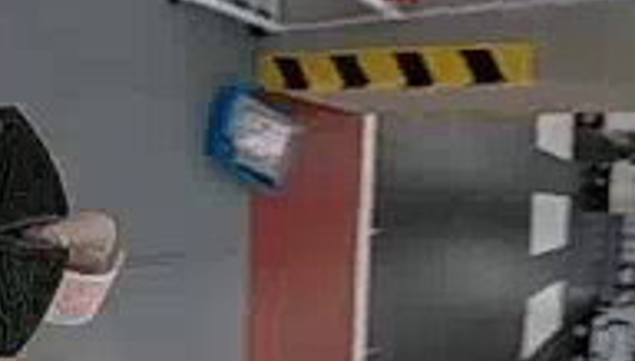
(1) what is distance of the point at 51,57 to the camera
(Unit: feet) Answer in a sentence.
Solution: Its depth is about 5.0 ft.
(2) Nearer to camera: the point at 90,326, or the point at 167,322? Answer in a sentence.
Solution: I'd say the point at 90,326.
(3) What depth would a depth sensor at the camera report for the point at 296,193? (Unit: feet) Tell me briefly.
Solution: 8.2 ft, roughly.
(4) In three-dimensional space, how far apart are the point at 51,326 and the point at 90,326? (Unit: feet) Tell me briefly.
Solution: roughly 0.4 ft
(5) Camera distance of the point at 51,326? (Unit: feet) Tell me briefly.
Solution: Somewhere near 5.0 ft.
(6) Depth to the point at 266,233, please. (Unit: feet) Tell me briefly.
Solution: Depth: 7.6 ft.
(7) how far away is the point at 183,97 from the camera in this shot
(Unit: feet) Answer in a sentence.
Solution: I'd estimate 6.3 ft.
